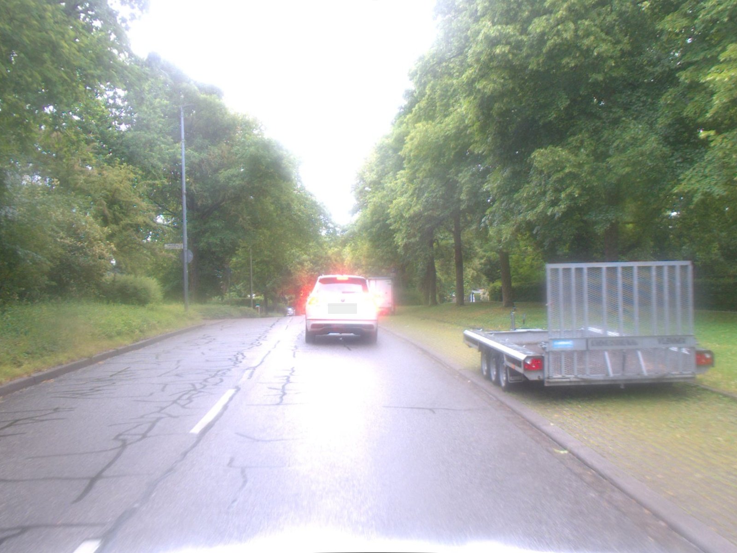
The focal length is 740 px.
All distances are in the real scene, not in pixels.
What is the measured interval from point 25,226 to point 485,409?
13.8 meters

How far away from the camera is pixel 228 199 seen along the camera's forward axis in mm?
46137

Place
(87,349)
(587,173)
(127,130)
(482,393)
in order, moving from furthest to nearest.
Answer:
(127,130)
(587,173)
(87,349)
(482,393)

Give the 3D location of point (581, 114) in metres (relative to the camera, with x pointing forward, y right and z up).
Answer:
(20.09, 5.75, 4.19)

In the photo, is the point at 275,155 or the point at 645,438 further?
the point at 275,155

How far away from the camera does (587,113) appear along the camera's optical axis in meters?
20.3

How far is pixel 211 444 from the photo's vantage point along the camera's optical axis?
22.9ft

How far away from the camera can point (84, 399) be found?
10250mm

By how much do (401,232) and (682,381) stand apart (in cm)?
1879

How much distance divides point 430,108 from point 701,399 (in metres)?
22.9

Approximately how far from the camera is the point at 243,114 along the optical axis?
4688cm

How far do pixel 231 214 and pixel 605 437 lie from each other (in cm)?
4222

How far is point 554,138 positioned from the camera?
20.6 meters

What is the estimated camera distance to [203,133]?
4598 cm

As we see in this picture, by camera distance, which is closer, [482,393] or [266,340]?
[482,393]

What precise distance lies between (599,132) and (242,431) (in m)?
15.7

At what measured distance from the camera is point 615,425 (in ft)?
25.0

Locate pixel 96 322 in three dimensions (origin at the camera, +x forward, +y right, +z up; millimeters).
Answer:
(18614, -6800, -1092)

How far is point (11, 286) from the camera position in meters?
18.6

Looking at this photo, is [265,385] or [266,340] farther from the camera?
[266,340]

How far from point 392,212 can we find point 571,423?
2102 centimetres

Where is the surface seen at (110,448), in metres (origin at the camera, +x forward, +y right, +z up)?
(6.92, -2.39, -1.52)

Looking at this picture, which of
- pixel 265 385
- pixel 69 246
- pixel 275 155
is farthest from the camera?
pixel 275 155
